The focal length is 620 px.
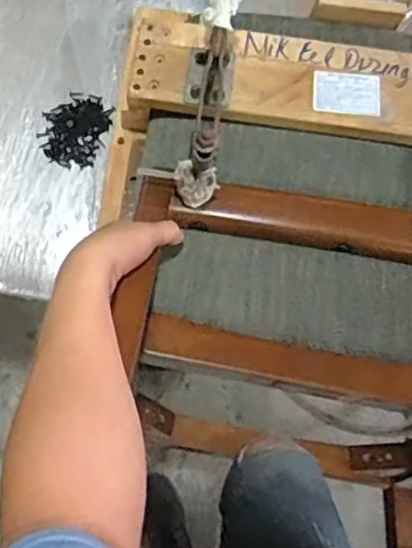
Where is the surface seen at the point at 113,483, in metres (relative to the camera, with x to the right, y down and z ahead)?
(-0.061, 0.133, 0.412)

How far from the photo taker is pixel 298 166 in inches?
26.94

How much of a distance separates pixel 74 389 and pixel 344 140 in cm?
41.4

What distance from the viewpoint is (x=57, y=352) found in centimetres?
43.2

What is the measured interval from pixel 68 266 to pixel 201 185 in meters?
0.177

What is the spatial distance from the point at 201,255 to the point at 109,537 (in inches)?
12.60

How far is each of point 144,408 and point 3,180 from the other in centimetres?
39.2

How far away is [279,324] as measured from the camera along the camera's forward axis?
657mm

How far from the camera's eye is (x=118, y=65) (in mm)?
762

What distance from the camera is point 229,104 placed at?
66.4cm

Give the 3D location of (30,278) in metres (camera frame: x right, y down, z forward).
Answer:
(-0.208, 0.006, 0.715)

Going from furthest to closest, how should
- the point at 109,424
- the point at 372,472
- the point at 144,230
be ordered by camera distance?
the point at 372,472 → the point at 144,230 → the point at 109,424

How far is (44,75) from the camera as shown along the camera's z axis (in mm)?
756

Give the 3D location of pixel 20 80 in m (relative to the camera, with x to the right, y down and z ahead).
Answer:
(-0.240, -0.250, 0.750)

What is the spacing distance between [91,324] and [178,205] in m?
0.215

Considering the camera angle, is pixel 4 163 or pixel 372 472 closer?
pixel 4 163

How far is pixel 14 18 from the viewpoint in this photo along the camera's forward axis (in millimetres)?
764

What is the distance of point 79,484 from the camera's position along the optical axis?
1.287 feet

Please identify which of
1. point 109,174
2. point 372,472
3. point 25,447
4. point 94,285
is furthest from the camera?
point 372,472

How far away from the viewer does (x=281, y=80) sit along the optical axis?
66.7cm

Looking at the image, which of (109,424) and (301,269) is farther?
(301,269)

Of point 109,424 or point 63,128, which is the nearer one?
point 109,424

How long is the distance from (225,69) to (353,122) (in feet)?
0.490
